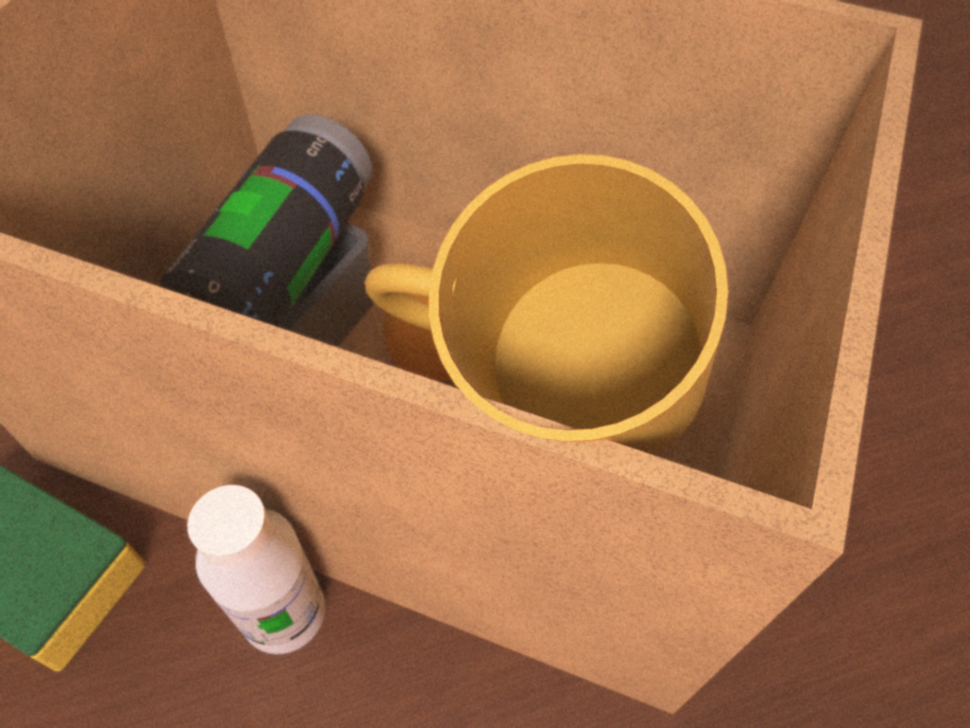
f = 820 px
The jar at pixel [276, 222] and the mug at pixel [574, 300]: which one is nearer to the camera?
That would be the mug.
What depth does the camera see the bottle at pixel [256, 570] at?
It's about 33.9cm away.
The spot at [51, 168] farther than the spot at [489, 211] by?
Roughly 13.9cm.
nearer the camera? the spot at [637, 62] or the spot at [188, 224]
The spot at [637, 62], by the look of it.
